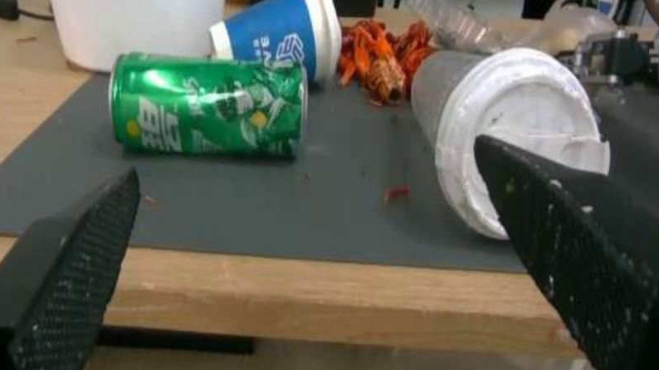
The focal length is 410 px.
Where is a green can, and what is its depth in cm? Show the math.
Pixel: (172, 103)
Edge pixels: (109, 100), (306, 114)
Span in the image = √((306 − 109)² + (114 − 100)²) = 197 px
Actual span ≈ 14.1 cm
Distance = focal length × actual span / span in the image = 410 × 14.1 / 197 = 29.3 cm
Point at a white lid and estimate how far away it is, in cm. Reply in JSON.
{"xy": [518, 97], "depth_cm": 22.0}
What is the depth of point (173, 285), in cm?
20.9
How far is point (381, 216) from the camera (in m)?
0.263
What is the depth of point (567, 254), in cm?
8.4
